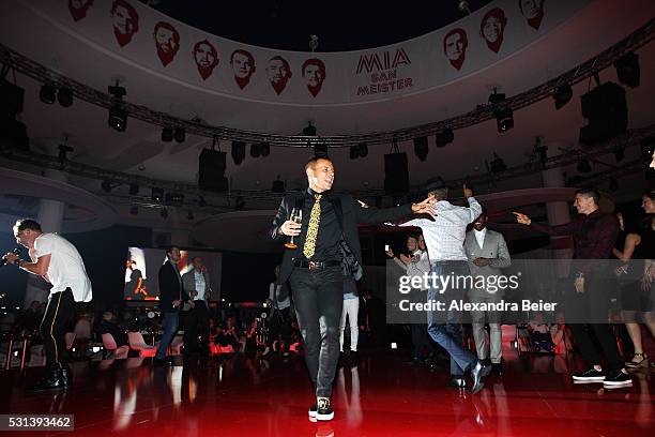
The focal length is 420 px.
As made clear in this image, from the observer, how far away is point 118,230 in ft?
63.1

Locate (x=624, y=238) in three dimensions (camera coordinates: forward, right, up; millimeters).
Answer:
(4781, 3377, -225)

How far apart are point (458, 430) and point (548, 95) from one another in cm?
786

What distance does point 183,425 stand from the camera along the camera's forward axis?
242cm

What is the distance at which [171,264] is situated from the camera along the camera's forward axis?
6523mm

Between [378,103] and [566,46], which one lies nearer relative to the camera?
[566,46]

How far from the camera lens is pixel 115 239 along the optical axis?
62.5 ft

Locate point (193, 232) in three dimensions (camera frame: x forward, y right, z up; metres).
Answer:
(18.17, -5.81, -0.62)

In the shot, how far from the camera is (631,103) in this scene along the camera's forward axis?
9844mm

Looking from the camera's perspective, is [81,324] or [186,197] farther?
[186,197]

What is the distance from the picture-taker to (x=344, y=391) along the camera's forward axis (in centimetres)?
360

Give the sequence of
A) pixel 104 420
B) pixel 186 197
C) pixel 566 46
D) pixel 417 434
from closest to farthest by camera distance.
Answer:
pixel 417 434 → pixel 104 420 → pixel 566 46 → pixel 186 197

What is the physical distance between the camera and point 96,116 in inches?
397

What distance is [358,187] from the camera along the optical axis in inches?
627

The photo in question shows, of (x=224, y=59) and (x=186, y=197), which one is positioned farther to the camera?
(x=186, y=197)

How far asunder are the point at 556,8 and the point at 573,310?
6.11 m

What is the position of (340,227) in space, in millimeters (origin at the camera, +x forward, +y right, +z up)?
(2826, 90, -61)

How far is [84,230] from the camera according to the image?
16578mm

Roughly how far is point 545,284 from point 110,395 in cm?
1633

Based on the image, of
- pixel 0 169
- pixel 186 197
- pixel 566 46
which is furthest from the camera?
pixel 186 197

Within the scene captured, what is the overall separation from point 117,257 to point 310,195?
18.6 metres

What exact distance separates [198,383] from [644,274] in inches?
193

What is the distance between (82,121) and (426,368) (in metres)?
9.85
